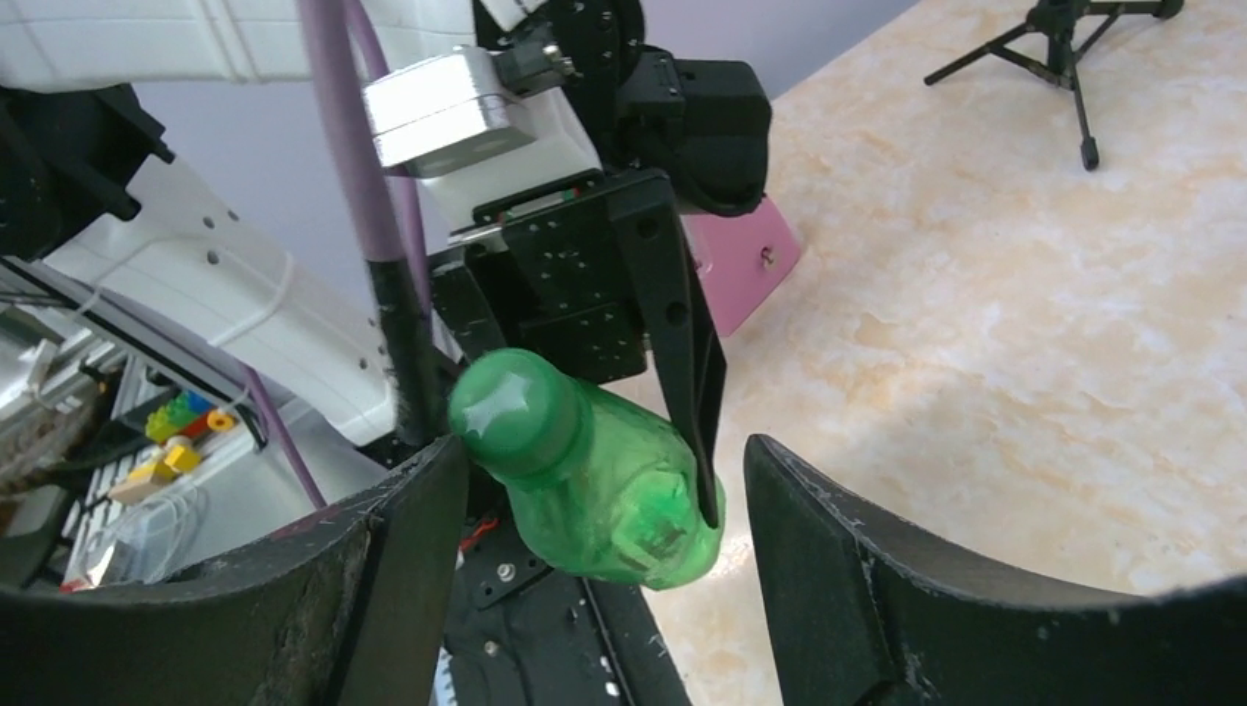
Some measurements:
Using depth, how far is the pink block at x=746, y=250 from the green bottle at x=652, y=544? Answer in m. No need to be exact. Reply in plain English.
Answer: The distance separating the pink block at x=746, y=250 and the green bottle at x=652, y=544 is roughly 0.35m.
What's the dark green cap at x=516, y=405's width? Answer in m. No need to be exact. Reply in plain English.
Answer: From the image, the width of the dark green cap at x=516, y=405 is estimated at 0.03m.
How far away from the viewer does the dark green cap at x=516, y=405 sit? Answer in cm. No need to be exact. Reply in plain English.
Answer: From where the picture was taken, the dark green cap at x=516, y=405 is about 15cm away.
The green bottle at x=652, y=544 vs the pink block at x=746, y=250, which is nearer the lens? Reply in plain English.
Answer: Of the green bottle at x=652, y=544 and the pink block at x=746, y=250, the lower depth value goes to the green bottle.
